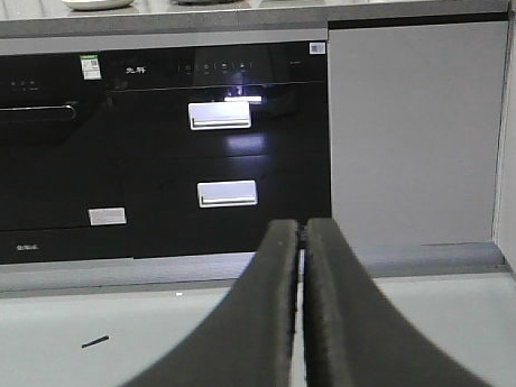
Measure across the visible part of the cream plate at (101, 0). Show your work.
Real size ≈ 18.2 cm
Opposite edges: (62, 0), (132, 0)
Apparent size = 132 − 62 = 70 px
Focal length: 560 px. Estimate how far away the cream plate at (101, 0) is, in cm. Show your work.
Distance from the camera = focal length × real size ÷ apparent size = 560 × 18.2 ÷ 70 = 145.6 cm
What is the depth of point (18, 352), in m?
1.439
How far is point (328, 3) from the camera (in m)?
1.429
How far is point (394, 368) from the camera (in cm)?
6.7
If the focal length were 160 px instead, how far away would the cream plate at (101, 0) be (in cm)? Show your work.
Distance from the camera = focal length × real size ÷ apparent size = 160 × 18.2 ÷ 70 = 41.6 cm
